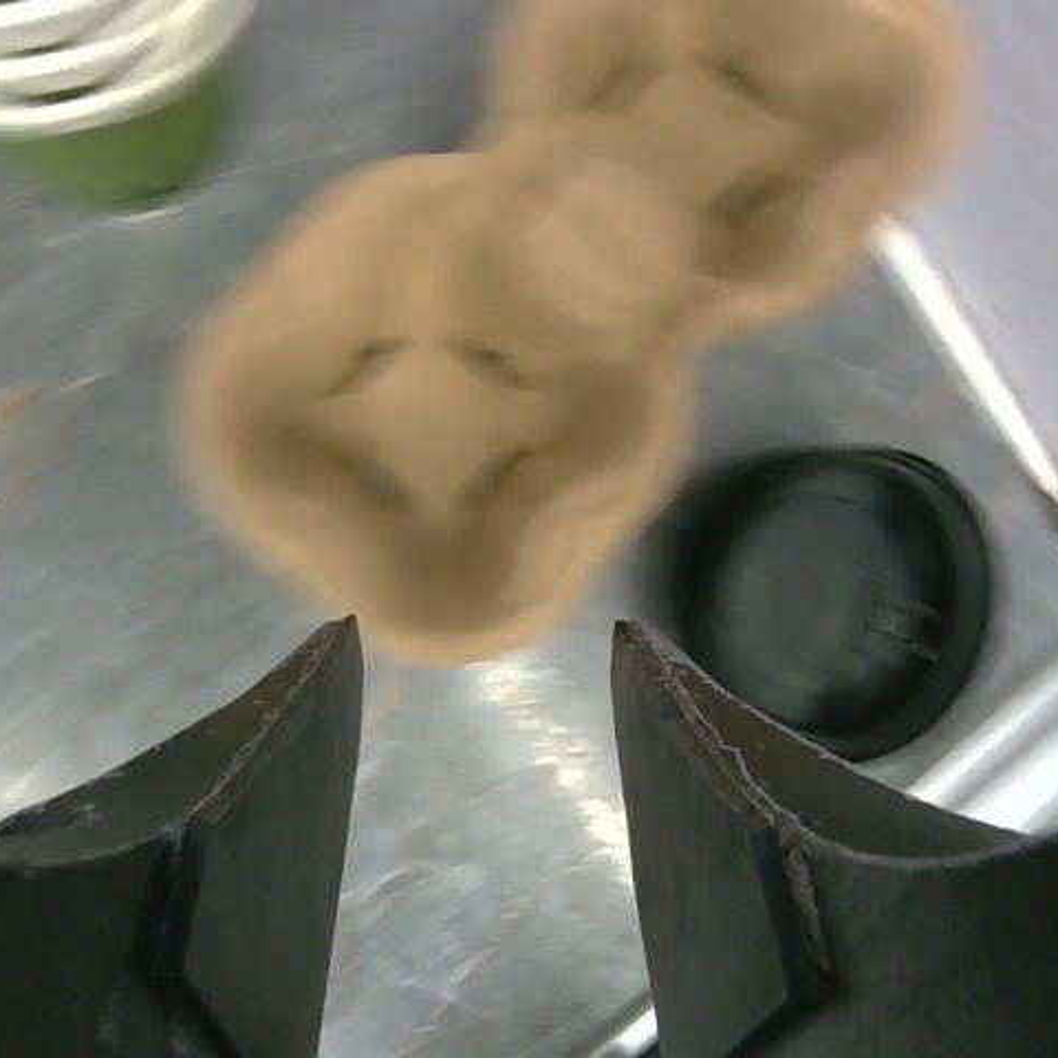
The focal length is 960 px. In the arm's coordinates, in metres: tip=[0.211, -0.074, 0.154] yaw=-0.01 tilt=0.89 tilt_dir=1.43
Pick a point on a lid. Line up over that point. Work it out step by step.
Lid: pixel (834, 578)
Spot straight below the gripper: (437, 602)
Error right in the image ≈ 0.125 m
Error up in the image ≈ 0.003 m
Image right, in the arm's axes = (cos(yaw), sin(yaw)) = (cos(-0.01), sin(-0.01)) = (1.000, -0.010)
Image up, in the arm's axes = (-sin(yaw), cos(yaw)) = (0.010, 1.000)
Move = error right × image right + error up × image up = 0.125 × (1.000, -0.010) + 0.003 × (0.010, 1.000) = (0.125, 0.002) m
New position = tip + move = (0.211, -0.074) + (0.125, 0.002) = (0.336, -0.072) m
Length of the move = √(0.125² + 0.002²) = 0.125 m
Lined up to begin with (within 0.02 m)? 0.125 ≥ 0.02, so no
